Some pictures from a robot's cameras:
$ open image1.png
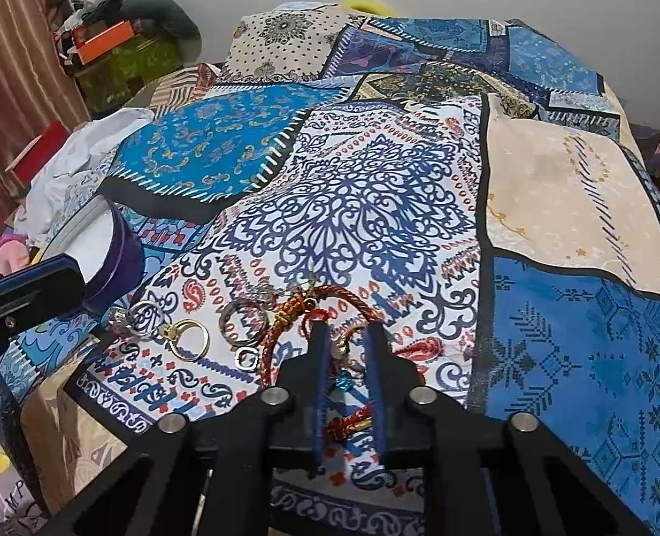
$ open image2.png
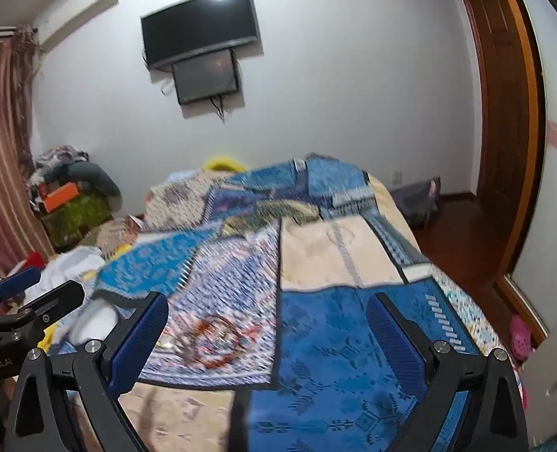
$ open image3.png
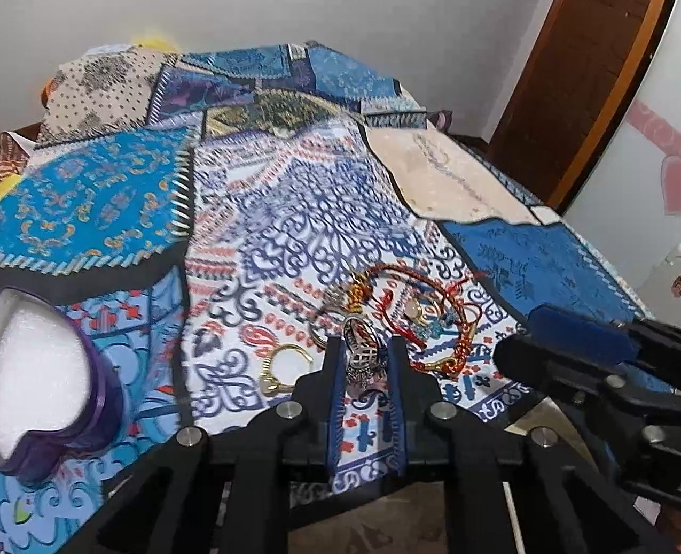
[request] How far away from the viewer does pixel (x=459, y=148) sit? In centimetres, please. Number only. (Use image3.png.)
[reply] 38.5
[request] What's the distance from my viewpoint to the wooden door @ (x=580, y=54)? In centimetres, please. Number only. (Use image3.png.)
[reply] 109.8
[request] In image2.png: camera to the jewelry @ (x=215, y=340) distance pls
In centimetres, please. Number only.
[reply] 22.6
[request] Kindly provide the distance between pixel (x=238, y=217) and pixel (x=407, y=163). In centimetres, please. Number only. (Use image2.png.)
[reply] 153.7
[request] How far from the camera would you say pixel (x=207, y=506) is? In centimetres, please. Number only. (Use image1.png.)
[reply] 4.7
